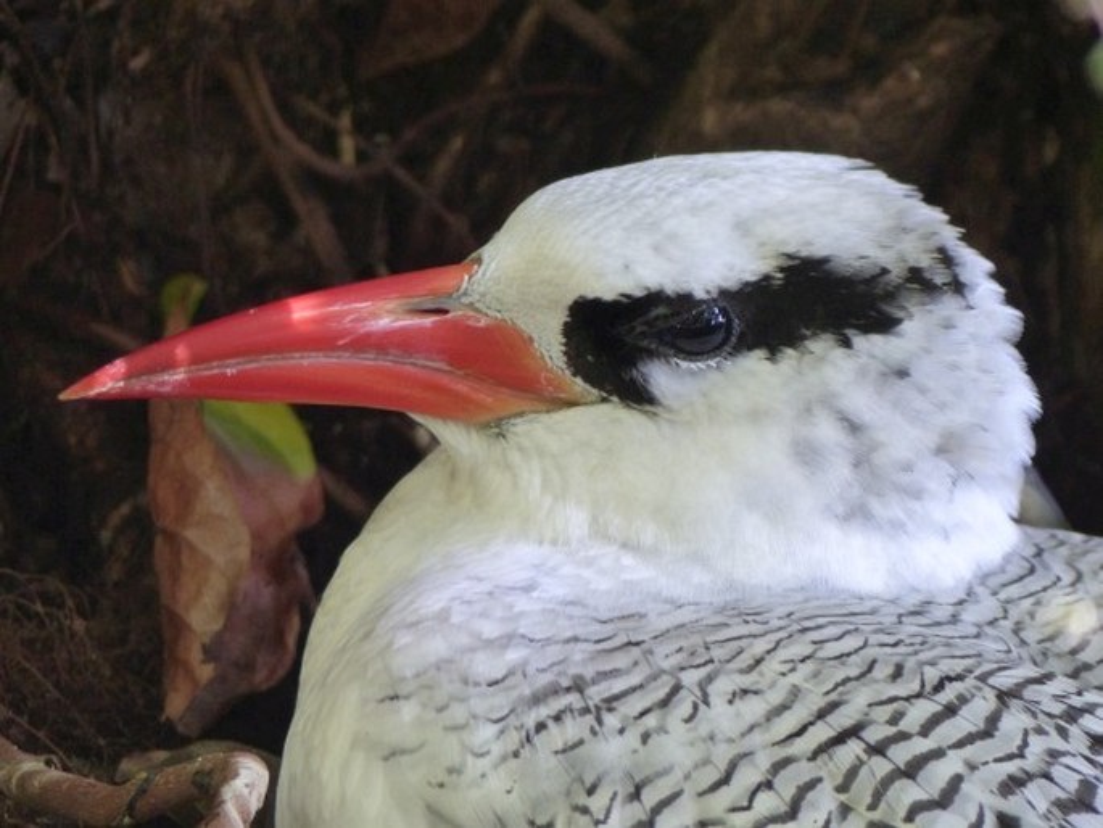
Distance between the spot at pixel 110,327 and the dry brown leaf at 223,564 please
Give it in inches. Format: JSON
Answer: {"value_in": 1.4}
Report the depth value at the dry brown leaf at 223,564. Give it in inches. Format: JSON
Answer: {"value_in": 11.4}
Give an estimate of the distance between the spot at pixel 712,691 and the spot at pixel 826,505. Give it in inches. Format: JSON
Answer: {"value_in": 1.1}
